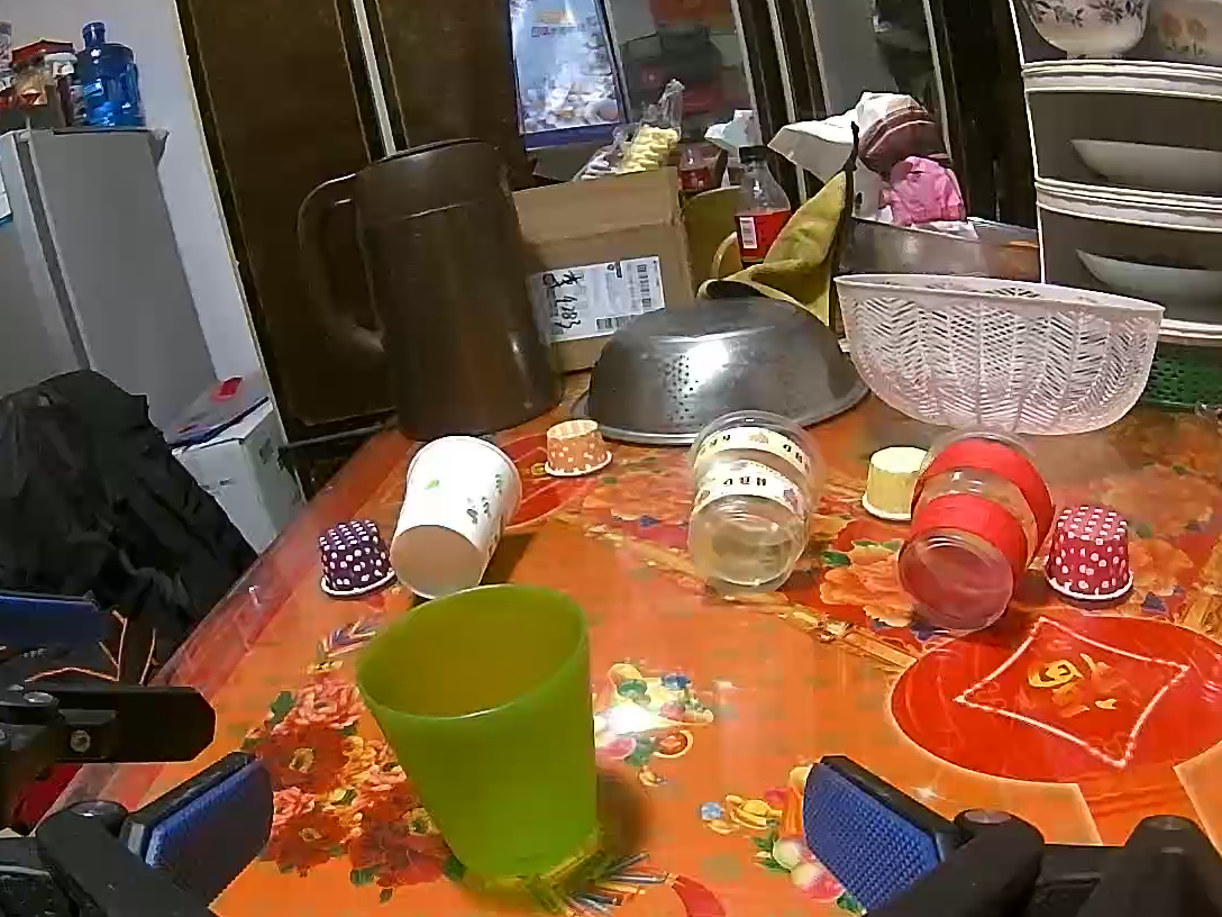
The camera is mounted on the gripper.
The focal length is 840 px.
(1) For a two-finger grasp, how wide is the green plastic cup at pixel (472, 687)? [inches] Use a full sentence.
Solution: Edge to edge, the green plastic cup at pixel (472, 687) spans 2.4 in.
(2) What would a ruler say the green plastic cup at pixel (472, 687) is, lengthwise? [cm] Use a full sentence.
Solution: Measured along its longest side, the green plastic cup at pixel (472, 687) is about 10.3 cm.
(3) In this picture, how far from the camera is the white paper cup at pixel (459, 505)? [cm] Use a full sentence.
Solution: From the lens, the white paper cup at pixel (459, 505) is about 45.6 cm away.
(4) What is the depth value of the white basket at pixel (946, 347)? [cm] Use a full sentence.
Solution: From the viewpoint of this photo, the white basket at pixel (946, 347) is 45.6 cm away.
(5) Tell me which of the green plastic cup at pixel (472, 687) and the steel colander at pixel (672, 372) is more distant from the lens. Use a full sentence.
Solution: Of the green plastic cup at pixel (472, 687) and the steel colander at pixel (672, 372), the one sitting further away is the steel colander.
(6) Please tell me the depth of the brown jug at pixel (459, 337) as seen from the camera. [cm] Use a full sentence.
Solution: The camera sees the brown jug at pixel (459, 337) at a depth of 71.2 cm.
